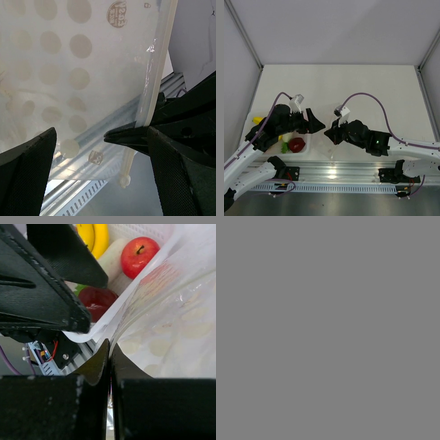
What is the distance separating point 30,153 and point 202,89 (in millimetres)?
162

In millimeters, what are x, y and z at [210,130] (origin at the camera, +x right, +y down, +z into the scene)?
(92, 20, 158)

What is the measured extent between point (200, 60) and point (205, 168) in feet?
2.53

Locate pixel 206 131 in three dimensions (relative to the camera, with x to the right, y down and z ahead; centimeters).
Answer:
(8.9, 2.1, 16.0)

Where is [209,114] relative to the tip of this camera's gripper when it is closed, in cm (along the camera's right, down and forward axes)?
(9.9, -1.3, 1.2)

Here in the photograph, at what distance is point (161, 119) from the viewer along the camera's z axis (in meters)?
0.18

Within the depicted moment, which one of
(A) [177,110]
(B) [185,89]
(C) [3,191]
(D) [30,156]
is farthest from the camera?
(B) [185,89]

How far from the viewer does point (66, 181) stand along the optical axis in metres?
0.38

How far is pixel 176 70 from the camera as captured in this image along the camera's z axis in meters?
0.81

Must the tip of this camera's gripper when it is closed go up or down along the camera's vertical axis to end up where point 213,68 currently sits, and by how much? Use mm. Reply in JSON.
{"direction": "up", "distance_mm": 175}

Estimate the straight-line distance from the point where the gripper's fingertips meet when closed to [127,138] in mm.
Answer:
55

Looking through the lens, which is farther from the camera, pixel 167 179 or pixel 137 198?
pixel 137 198

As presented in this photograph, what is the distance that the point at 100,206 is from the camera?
44.4 cm

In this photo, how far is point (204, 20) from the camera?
2.149ft

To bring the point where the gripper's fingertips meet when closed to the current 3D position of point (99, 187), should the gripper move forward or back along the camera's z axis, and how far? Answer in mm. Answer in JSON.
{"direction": "forward", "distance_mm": 296}

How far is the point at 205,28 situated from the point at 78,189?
0.70 meters

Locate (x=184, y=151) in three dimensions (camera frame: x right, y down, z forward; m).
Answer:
(0.041, 0.023, 0.093)

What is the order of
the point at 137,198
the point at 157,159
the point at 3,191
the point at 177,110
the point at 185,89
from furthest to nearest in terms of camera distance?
the point at 185,89
the point at 137,198
the point at 177,110
the point at 157,159
the point at 3,191

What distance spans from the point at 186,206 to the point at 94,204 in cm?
40.7

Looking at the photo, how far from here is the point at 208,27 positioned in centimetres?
65.7

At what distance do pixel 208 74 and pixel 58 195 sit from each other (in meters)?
0.71

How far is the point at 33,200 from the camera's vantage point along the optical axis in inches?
3.85

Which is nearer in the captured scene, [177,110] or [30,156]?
[30,156]

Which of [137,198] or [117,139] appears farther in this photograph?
[137,198]

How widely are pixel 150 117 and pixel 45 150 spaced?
0.354 feet

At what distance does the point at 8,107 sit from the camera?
25.7 centimetres

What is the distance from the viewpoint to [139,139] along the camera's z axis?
7.53 inches
